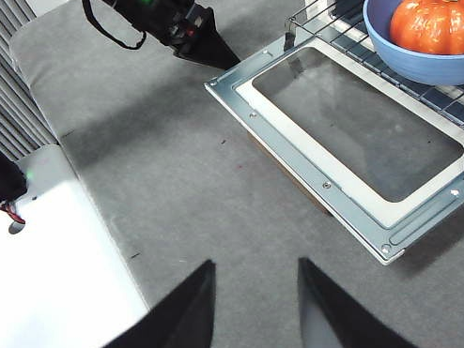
Panning which way, left or right, would be a mistake if you want the orange pumpkin @ (445,14) centred in the shot?
left
Which direction, left or right, do you sweep the orange pumpkin @ (445,14) to get it closer to the gripper, as the camera sees it?
left
